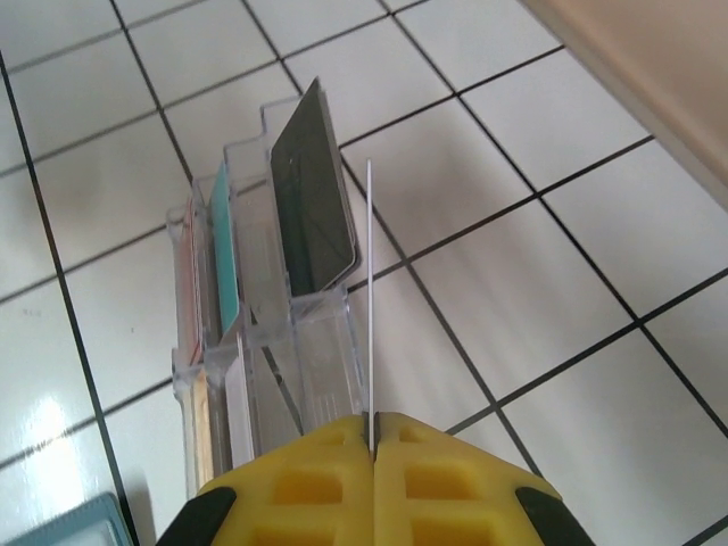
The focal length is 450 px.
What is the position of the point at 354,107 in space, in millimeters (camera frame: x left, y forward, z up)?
(7, 329, 125)

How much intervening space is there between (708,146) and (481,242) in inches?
6.73

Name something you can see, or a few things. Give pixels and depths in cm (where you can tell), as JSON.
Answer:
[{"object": "blue credit card", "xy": [370, 296]}, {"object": "black card", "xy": [313, 205], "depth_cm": 18.5}]

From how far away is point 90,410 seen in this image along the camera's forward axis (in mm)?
254

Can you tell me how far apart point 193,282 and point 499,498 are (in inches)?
7.94

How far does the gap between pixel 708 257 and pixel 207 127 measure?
0.34 meters

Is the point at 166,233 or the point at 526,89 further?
the point at 526,89

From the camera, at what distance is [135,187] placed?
31.1cm

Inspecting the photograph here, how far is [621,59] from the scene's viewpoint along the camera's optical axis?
329mm

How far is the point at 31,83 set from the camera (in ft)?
1.16

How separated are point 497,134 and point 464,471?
0.29 meters

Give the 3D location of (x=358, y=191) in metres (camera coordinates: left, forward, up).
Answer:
(0.003, 0.302, 0.058)

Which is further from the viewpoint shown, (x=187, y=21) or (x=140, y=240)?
(x=187, y=21)

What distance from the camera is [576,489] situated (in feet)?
0.75

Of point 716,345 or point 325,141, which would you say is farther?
point 716,345

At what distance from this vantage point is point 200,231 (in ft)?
0.79

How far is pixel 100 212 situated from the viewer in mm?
305

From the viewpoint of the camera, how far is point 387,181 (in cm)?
30.4
